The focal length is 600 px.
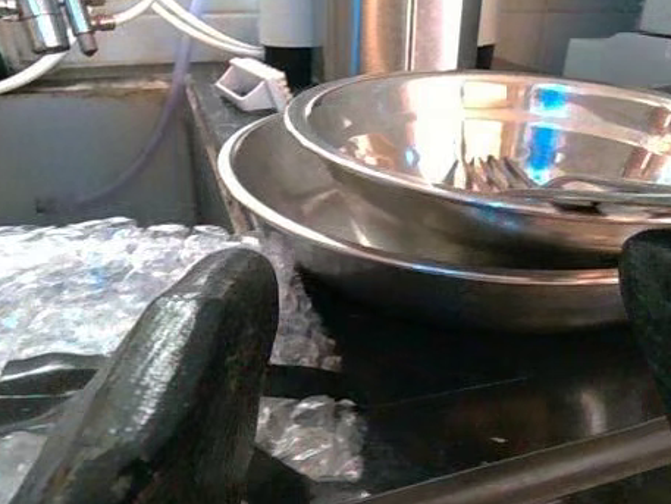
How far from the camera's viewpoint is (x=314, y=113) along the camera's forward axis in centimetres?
18.5

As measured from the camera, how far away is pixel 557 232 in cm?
11.7

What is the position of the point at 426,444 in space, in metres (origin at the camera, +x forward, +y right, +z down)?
(0.120, 0.019, 0.040)

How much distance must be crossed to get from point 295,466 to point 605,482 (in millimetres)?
68

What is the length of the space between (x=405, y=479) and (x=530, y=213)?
0.057 meters

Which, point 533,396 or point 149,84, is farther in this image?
point 149,84

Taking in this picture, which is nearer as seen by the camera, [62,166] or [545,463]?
[545,463]

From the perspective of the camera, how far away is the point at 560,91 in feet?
0.701

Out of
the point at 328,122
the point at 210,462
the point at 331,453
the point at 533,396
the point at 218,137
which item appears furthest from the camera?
the point at 218,137

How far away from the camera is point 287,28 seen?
456mm

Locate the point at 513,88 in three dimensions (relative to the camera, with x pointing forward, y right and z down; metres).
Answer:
(0.220, 0.067, -0.062)

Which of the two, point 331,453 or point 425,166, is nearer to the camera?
point 331,453

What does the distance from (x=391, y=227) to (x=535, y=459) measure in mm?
63

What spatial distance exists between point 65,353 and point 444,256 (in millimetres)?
84

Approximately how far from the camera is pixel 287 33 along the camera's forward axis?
18.02 inches

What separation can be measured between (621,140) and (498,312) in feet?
0.330

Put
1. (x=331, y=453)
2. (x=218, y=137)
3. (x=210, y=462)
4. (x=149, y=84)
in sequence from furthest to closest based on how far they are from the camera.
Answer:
1. (x=149, y=84)
2. (x=218, y=137)
3. (x=331, y=453)
4. (x=210, y=462)

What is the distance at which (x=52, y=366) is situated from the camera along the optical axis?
11.3 cm

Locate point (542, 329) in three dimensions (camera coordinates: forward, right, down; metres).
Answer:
(0.142, 0.051, 0.019)

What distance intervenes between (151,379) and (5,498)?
4.9cm

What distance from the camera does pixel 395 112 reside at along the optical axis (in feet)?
0.706

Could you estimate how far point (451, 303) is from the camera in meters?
0.135

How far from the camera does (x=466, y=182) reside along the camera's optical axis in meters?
0.206
